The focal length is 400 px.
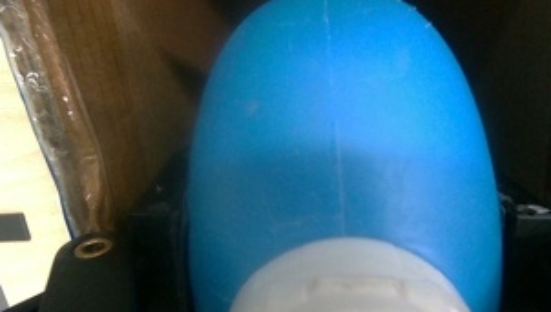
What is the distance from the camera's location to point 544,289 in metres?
0.073

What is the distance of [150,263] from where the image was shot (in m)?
0.079

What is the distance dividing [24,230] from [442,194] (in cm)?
29.2

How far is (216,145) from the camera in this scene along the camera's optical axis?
0.257 feet

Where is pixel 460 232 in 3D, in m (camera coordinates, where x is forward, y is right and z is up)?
(0.071, 0.034, -0.014)

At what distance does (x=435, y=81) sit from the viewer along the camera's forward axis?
0.253 feet

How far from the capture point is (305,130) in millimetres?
72

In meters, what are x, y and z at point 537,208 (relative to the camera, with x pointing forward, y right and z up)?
(0.076, 0.052, -0.010)

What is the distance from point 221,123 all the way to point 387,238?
3.8 cm

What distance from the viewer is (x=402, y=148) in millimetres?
71

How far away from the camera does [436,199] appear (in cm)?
7.1

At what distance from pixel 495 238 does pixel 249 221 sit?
47 millimetres

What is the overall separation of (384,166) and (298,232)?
1.9 cm

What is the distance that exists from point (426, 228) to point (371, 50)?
35 millimetres

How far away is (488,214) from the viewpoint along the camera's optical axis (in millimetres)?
74

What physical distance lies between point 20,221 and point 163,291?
0.246 metres

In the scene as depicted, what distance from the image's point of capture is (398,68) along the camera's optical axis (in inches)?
2.98

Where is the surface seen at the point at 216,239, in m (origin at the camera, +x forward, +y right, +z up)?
(0.075, -0.011, -0.016)
